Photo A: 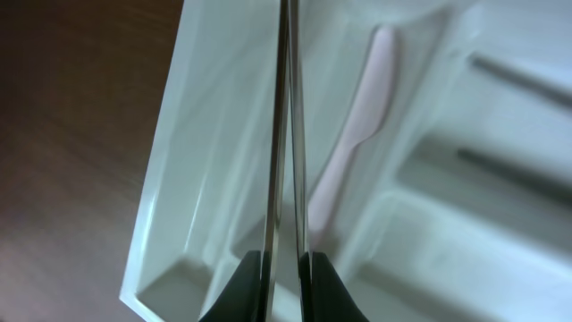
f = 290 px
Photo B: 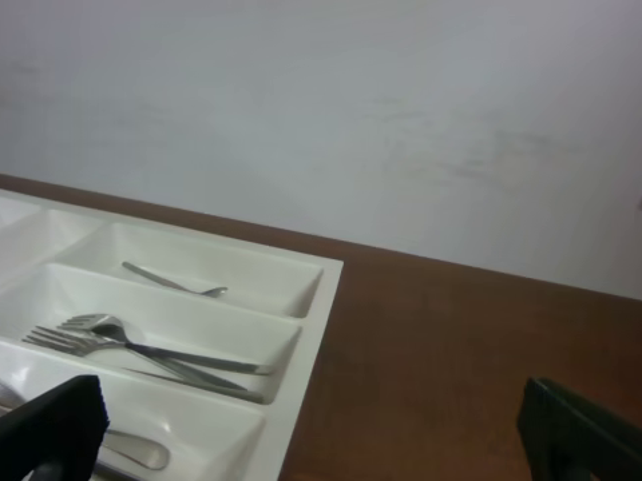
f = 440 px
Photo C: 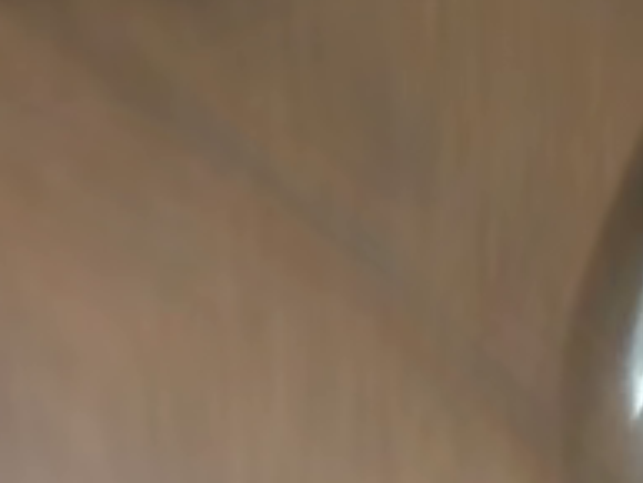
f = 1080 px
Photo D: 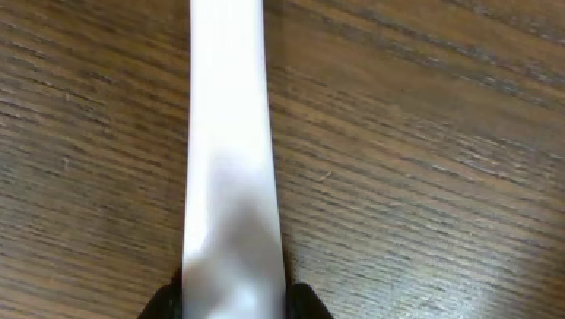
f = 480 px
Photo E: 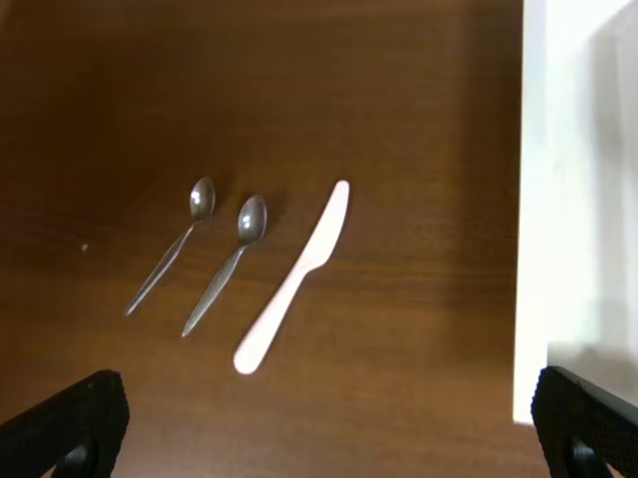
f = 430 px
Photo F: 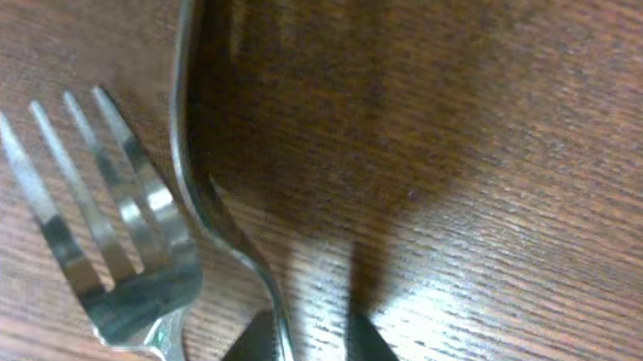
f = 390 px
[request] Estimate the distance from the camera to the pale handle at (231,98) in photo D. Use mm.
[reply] In camera coordinates, the pale handle at (231,98) in photo D has a depth of 85 millimetres.
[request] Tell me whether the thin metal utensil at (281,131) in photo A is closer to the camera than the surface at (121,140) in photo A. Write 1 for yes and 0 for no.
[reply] 1
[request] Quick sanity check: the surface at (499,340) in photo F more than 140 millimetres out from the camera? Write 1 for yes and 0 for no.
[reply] 0
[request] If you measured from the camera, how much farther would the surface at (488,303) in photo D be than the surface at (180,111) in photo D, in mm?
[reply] Behind the surface at (180,111) in photo D, at a greater camera distance, sits the surface at (488,303) in photo D, by 23 millimetres.
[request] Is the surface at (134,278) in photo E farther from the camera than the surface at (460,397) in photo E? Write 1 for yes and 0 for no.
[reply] 1
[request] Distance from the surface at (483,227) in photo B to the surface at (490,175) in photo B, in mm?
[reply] The distance separating the surface at (490,175) in photo B and the surface at (483,227) in photo B is roughly 74 millimetres.
